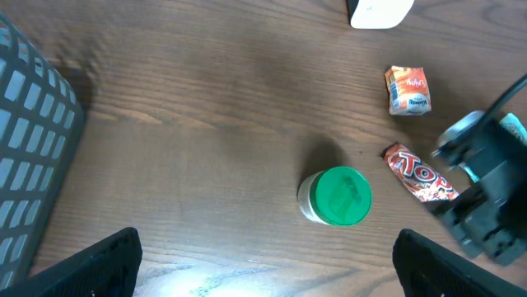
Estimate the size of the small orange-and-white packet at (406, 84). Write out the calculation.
True size ~ 7.2 cm
Opposite edges: (405, 68), (410, 114)
Apparent size = sqrt((410 - 405)**2 + (114 - 68)**2) = 46 px
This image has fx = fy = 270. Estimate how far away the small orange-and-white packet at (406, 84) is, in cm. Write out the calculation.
Depth = focal length * true size / apparent size = 270 * 7.2 / 46 = 42.3 cm
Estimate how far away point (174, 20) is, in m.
0.40
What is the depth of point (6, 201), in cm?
24.0
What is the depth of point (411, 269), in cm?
8.5
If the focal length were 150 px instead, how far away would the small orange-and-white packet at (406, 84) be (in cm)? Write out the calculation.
Depth = focal length * true size / apparent size = 150 * 7.2 / 46 = 23.5 cm
